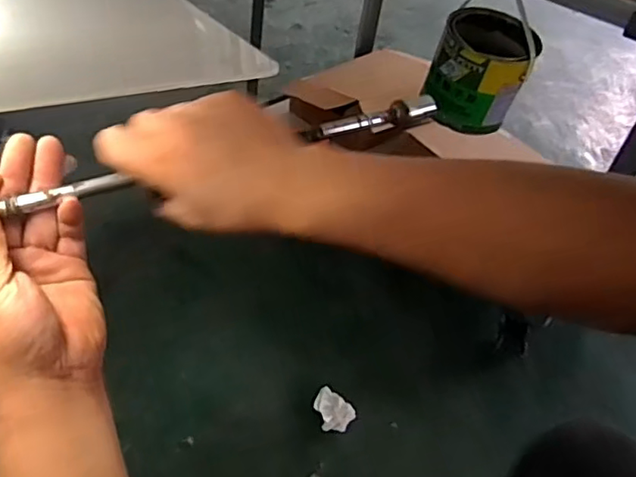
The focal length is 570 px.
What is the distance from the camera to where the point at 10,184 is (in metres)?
0.373

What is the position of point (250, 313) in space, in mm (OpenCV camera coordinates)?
(-145, 159, 1227)

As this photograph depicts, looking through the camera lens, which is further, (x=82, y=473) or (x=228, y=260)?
(x=228, y=260)

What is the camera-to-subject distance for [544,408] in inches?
44.77

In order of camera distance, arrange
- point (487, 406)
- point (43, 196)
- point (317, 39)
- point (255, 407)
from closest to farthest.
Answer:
point (43, 196)
point (255, 407)
point (487, 406)
point (317, 39)

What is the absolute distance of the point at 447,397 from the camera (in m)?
1.166

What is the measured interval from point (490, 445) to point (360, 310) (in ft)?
1.165

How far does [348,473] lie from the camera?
97.2 centimetres

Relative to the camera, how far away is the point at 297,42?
207.7 cm

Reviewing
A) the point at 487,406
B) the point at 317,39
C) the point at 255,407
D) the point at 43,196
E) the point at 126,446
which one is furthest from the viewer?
the point at 317,39

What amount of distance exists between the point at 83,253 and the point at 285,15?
80.39 inches

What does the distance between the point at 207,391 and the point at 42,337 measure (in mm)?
771

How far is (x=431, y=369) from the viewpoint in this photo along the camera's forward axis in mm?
1176

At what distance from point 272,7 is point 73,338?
2.194 metres

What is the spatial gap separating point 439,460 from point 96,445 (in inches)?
32.75

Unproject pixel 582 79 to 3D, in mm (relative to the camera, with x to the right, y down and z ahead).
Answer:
(933, -562, 2042)

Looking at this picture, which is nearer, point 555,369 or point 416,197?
point 416,197

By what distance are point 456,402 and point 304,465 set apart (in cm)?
35.0

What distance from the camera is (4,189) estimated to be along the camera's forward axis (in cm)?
37.1

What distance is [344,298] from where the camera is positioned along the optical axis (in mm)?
1211

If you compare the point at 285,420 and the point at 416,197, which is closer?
the point at 416,197

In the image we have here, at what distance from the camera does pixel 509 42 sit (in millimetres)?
1006

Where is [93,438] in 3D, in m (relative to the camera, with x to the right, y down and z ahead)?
(-0.135, 0.120, 0.345)
